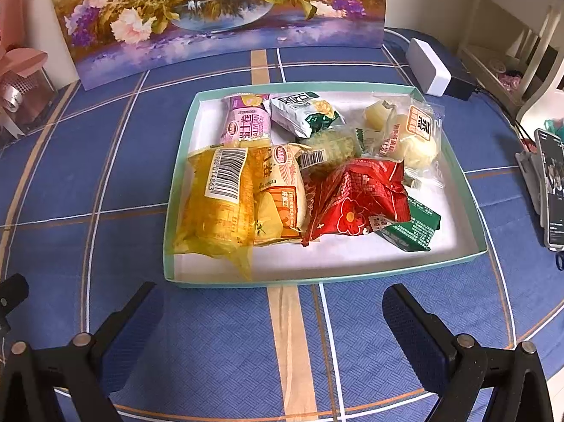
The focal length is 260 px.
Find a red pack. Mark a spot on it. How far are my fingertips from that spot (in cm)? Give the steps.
Where the fingertips would meet: pixel (273, 278), depth ≈ 12.9 cm
Red pack: pixel (365, 188), depth ≈ 16.7 cm
Ahead = object depth − fingertip depth = 16.7 − 12.9 = 3.8 cm
Right of the fingertips ≈ 6.2 cm
Down from the fingertips ≈ -4.9 cm
Straight-line distance = √(ahead² + right² + down²) = √(3.8² + 6.2² + (-4.9)²) = 8.8 cm
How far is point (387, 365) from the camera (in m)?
0.173
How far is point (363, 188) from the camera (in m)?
0.169
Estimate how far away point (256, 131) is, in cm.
24.9
